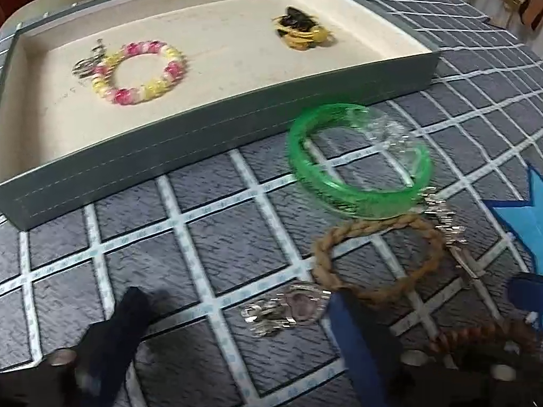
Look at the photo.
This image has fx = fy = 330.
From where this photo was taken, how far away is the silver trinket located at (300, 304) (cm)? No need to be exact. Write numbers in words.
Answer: twelve centimetres
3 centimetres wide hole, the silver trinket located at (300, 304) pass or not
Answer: yep
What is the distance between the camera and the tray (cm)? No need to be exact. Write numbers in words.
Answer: twenty-three centimetres
